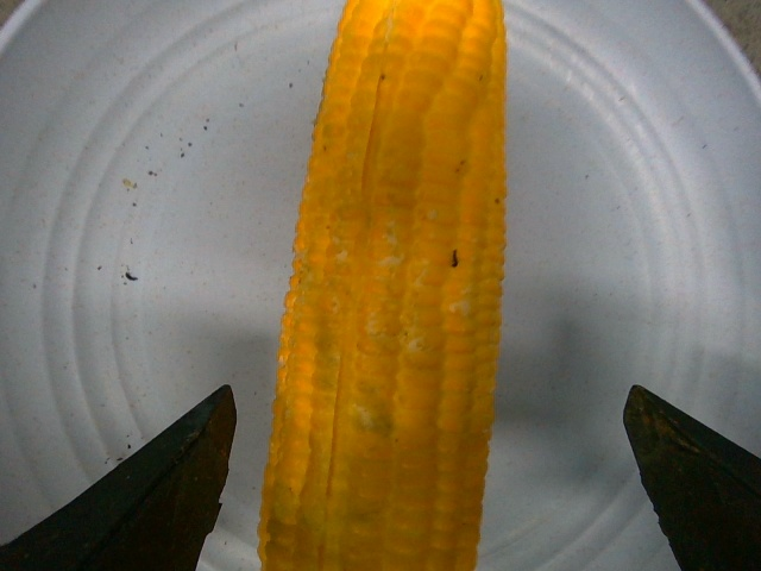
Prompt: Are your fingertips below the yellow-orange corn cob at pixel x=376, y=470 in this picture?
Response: no

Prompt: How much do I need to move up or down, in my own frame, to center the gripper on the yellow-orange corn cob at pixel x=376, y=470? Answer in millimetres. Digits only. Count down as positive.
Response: +4

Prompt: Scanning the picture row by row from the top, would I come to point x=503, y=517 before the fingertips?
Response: no

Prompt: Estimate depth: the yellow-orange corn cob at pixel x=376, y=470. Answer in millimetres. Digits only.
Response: 89

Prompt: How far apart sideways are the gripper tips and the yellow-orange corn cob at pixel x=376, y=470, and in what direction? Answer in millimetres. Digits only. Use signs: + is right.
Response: -9

